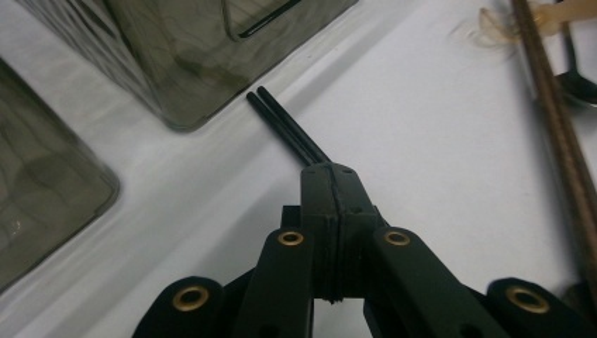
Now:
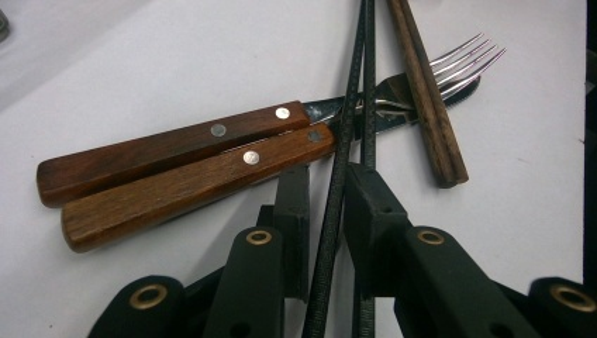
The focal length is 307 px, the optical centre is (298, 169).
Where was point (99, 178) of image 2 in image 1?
out of view
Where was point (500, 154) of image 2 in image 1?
out of view
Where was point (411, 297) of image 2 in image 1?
on the gripper
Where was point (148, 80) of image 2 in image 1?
hidden
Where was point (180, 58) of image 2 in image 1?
hidden
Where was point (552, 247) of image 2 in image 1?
out of view
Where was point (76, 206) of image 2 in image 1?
out of view
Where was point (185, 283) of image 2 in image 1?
on the gripper
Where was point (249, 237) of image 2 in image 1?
on the gripper
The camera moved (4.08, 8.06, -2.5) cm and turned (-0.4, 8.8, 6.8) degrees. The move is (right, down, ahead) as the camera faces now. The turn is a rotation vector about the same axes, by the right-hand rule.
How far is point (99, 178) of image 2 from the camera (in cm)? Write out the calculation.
In image 1: out of view, so can't triangulate
Depth by eye ≈ 10.2 cm
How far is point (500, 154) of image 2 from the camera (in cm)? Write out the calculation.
In image 1: out of view, so can't triangulate
Depth by eye ≈ 14.9 cm
